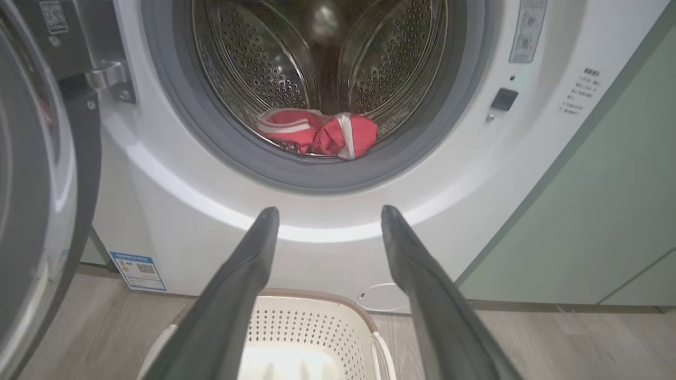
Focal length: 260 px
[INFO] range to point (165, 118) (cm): 30.0
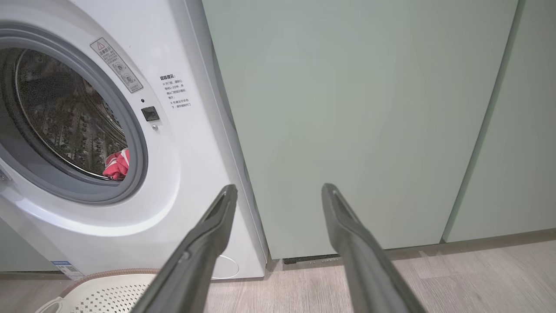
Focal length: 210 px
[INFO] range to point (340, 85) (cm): 32.6
